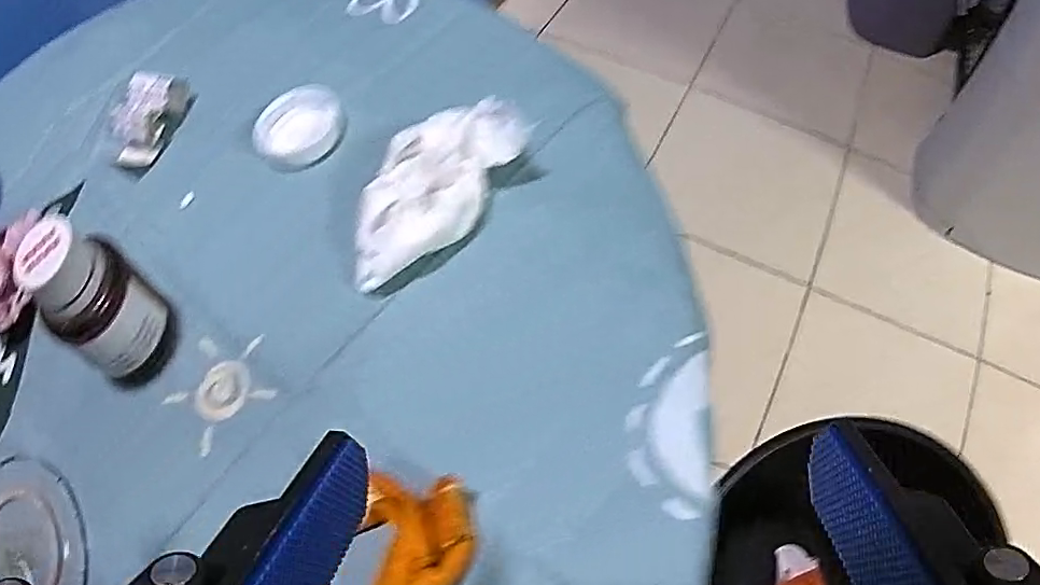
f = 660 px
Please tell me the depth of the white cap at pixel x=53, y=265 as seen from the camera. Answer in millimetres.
I'd estimate 170 mm.
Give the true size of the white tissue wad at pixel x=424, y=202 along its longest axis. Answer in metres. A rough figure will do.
I'd put the white tissue wad at pixel x=424, y=202 at 0.09 m.
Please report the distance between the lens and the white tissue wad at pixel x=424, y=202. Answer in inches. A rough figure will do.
Close to 10 in.
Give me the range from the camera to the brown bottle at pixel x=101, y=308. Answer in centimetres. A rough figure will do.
19 cm from the camera.
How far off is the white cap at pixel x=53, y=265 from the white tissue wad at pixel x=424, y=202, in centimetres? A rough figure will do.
Straight line: 14 cm.
